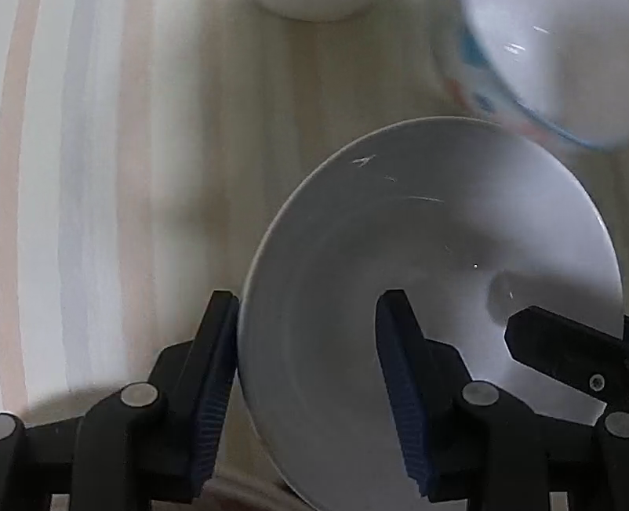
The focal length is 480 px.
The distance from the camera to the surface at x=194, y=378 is 0.088 metres.
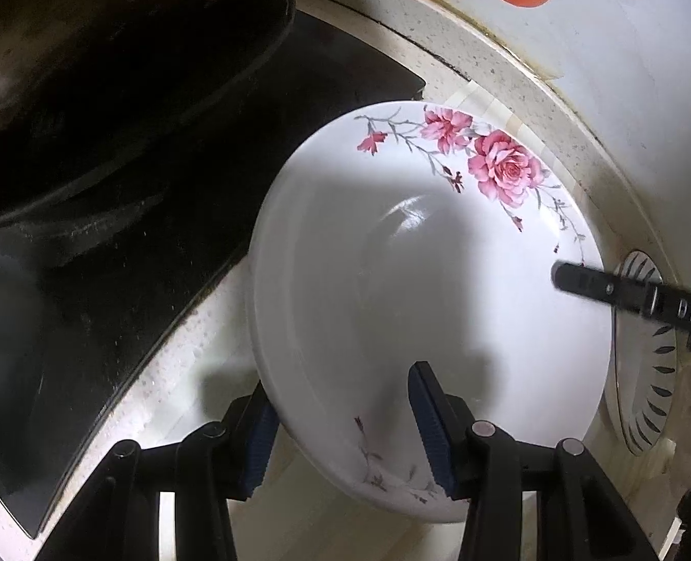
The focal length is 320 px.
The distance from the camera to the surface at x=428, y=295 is 0.154 metres.
